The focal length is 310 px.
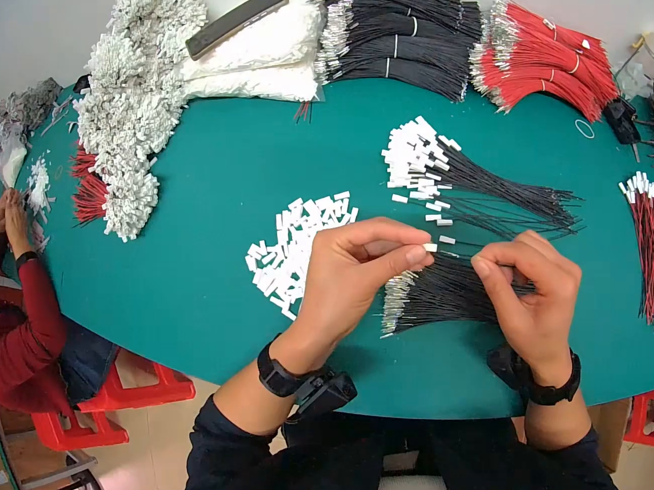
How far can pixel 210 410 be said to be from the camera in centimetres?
30.0

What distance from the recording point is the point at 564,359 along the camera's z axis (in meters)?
0.193

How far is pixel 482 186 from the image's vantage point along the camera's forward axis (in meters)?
0.351

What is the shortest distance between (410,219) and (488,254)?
0.163 m

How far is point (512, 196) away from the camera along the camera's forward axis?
1.114ft

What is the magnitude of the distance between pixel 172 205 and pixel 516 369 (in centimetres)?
49.9

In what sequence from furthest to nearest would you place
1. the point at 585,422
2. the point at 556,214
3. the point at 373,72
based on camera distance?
the point at 373,72, the point at 556,214, the point at 585,422

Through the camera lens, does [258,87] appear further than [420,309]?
Yes

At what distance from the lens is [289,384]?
0.877 ft

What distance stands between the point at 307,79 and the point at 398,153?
0.180 meters

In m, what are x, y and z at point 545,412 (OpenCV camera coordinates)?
(0.235, 0.196, 0.244)

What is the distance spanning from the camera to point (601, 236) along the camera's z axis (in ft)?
1.023

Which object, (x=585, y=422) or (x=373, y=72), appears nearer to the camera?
(x=585, y=422)

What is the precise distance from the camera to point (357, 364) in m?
0.349

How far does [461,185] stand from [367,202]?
0.405ft

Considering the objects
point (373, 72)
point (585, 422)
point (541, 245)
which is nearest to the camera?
point (541, 245)

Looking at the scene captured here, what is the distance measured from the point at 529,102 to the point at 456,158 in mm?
192

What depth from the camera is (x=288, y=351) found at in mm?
258

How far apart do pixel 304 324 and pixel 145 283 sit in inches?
12.75

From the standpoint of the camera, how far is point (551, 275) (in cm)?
17.4

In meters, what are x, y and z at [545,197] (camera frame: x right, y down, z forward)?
(0.289, -0.063, 0.333)

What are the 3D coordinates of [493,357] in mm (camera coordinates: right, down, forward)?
(165, 118, 267)
